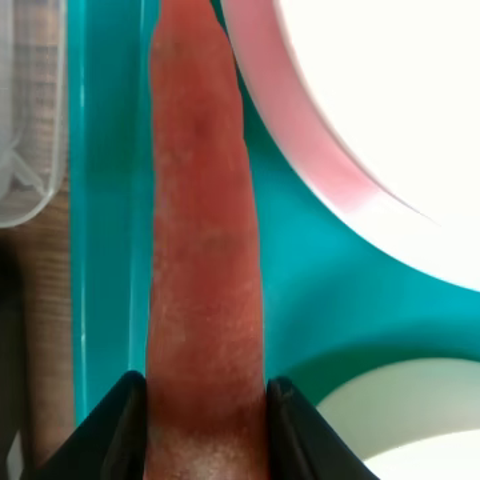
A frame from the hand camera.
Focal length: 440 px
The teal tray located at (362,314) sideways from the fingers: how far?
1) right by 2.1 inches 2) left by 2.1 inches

1

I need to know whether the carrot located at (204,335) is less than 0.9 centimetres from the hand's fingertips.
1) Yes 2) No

2

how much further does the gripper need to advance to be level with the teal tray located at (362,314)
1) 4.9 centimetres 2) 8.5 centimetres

1

